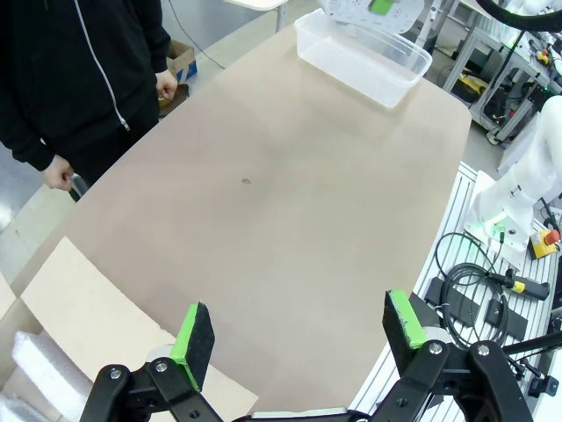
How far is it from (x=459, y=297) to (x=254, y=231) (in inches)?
19.91

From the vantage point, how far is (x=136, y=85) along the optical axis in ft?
2.098

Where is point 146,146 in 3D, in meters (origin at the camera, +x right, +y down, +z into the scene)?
(-0.269, -0.135, 0.597)

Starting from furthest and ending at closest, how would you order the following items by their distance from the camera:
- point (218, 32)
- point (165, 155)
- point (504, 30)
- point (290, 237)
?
1. point (218, 32)
2. point (504, 30)
3. point (165, 155)
4. point (290, 237)

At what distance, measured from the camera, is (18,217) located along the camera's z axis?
1.373 m

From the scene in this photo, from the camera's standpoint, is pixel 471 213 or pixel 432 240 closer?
pixel 432 240

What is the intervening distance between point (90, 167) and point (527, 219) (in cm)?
114.9

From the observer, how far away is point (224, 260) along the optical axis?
0.509 metres

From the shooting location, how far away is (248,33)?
229.7 cm

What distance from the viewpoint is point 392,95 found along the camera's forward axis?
2.155ft

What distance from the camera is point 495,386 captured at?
6.7 cm

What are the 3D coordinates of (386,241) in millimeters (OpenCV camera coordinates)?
(194, 51, 552)

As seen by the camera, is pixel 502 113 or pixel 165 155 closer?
pixel 165 155

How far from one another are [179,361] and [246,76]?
28.47 inches

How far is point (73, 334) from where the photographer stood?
328 mm

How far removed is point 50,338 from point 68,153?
0.428 m

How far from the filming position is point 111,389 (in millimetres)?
78
